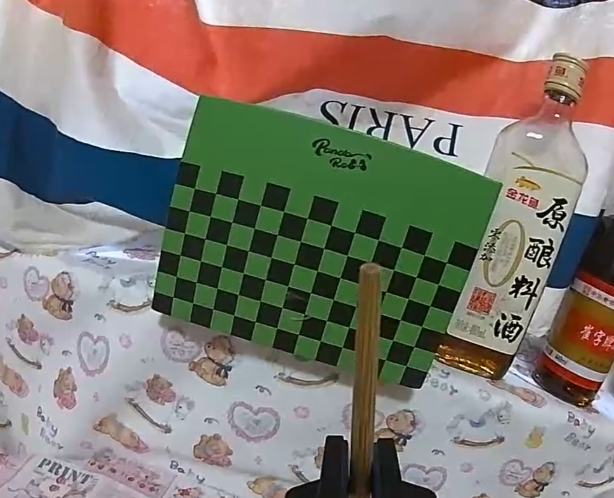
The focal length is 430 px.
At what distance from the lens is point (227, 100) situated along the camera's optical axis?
0.224 m

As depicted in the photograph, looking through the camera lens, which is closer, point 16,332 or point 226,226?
point 226,226

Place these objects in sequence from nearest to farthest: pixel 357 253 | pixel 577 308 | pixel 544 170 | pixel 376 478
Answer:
pixel 376 478 < pixel 357 253 < pixel 544 170 < pixel 577 308

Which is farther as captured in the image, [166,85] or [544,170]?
[166,85]

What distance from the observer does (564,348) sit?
28.9 cm

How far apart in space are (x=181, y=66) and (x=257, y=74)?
0.055m

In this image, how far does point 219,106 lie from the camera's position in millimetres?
225

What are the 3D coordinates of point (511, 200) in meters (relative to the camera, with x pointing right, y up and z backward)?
(0.135, 0.038, -0.267)

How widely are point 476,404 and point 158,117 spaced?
30.6cm

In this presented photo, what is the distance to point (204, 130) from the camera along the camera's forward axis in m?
0.228

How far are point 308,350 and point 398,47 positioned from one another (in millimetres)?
230

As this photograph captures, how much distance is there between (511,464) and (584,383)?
90mm

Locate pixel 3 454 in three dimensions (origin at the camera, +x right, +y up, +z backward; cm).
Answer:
(-26.0, -15.0, -26.3)

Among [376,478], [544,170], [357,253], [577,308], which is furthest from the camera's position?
[577,308]

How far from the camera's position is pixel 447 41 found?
0.302m

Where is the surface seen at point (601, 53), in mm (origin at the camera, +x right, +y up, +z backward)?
(230, 178, -271)

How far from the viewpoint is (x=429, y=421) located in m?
0.265

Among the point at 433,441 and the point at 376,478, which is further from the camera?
the point at 433,441

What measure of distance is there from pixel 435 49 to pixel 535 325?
24.0 cm

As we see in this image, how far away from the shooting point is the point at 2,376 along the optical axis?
30.1 centimetres

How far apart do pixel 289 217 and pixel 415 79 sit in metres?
0.186

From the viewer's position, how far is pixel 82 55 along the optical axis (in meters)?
0.254

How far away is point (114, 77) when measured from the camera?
0.275 m
